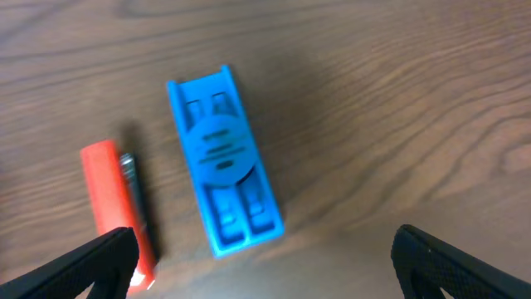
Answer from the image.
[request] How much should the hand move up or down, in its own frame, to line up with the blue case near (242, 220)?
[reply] 5.4cm down
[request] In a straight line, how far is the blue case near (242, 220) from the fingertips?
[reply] Roughly 9.8cm
